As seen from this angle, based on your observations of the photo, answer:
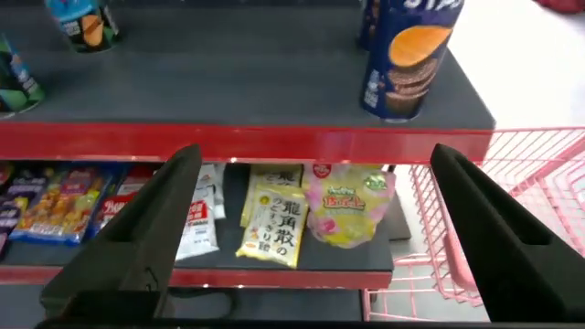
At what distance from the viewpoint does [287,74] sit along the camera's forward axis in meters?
0.37

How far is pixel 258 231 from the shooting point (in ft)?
2.25

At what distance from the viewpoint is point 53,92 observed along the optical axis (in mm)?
343

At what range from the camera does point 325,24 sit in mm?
468

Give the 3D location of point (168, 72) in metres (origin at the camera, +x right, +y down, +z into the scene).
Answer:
(-0.152, -0.114, 0.371)

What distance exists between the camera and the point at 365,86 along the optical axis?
0.30 metres

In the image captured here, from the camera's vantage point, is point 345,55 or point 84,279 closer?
point 84,279

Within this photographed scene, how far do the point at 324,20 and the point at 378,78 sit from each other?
247mm

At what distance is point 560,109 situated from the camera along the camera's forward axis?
159.0cm

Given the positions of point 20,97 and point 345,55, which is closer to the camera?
point 20,97

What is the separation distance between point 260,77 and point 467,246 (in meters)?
0.31

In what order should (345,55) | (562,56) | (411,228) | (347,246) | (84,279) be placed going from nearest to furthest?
1. (84,279)
2. (345,55)
3. (347,246)
4. (411,228)
5. (562,56)

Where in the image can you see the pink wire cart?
(539, 174)

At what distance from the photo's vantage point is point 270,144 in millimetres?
310

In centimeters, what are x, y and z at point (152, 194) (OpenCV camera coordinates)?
(-4.4, 1.0, 9.4)

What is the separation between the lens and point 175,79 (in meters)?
0.36

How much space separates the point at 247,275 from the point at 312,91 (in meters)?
0.48

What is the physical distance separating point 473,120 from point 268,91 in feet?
0.74
